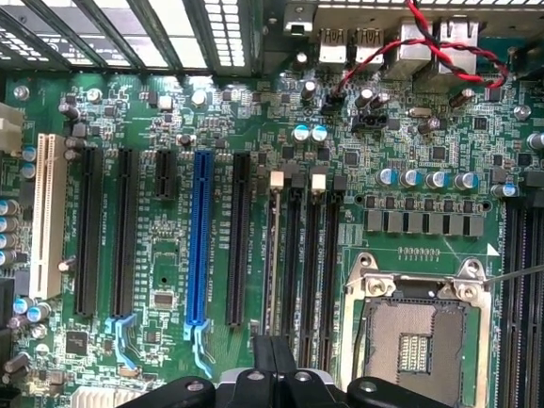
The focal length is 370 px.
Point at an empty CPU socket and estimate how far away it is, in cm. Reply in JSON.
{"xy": [417, 341], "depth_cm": 19.4}
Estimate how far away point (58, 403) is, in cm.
20.4
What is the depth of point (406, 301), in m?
0.194
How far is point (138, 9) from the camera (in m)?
0.139
